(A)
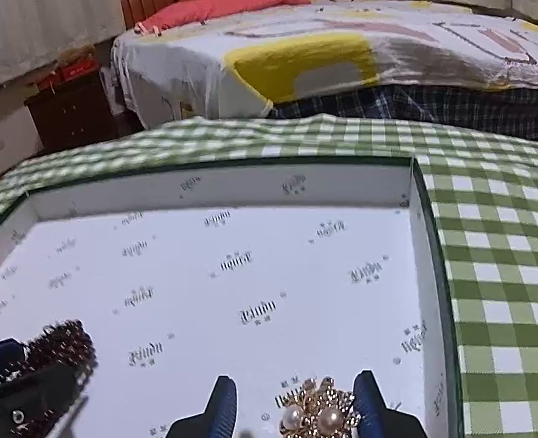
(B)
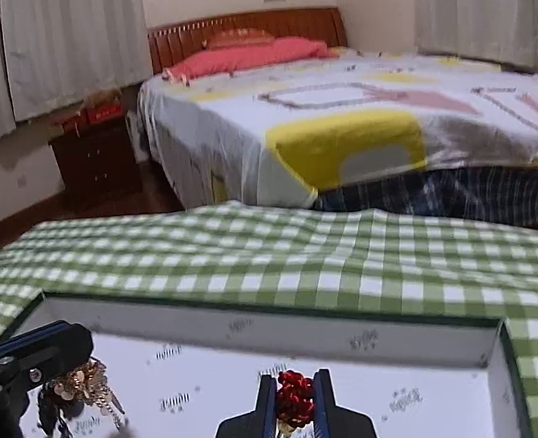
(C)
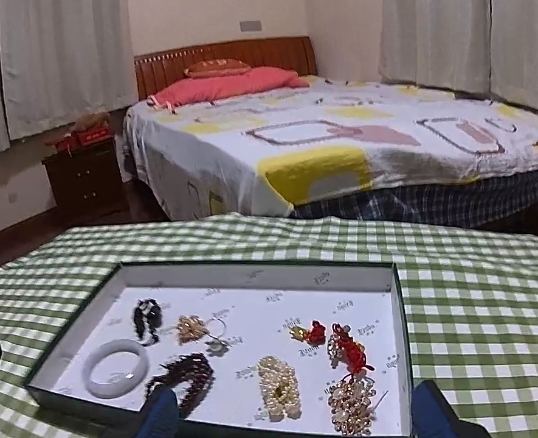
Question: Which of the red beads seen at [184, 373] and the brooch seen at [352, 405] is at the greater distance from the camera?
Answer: red beads

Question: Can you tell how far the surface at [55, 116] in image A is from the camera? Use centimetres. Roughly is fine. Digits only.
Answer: 181

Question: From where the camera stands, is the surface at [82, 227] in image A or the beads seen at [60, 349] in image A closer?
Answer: beads seen at [60, 349] in image A

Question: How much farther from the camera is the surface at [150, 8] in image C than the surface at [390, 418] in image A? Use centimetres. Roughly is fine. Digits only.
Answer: 216

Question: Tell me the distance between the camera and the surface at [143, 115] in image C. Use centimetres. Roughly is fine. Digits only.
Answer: 191

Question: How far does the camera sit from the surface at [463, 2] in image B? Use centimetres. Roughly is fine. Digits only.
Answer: 139

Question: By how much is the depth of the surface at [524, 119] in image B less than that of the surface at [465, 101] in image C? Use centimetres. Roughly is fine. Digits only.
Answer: 85

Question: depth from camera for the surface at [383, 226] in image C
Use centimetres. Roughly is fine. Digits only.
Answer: 57

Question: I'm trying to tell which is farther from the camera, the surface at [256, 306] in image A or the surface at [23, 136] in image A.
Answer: surface at [23, 136] in image A

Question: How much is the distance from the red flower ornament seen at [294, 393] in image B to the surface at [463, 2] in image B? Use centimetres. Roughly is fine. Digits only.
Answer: 194

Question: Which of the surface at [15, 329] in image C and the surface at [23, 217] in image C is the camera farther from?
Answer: surface at [23, 217] in image C

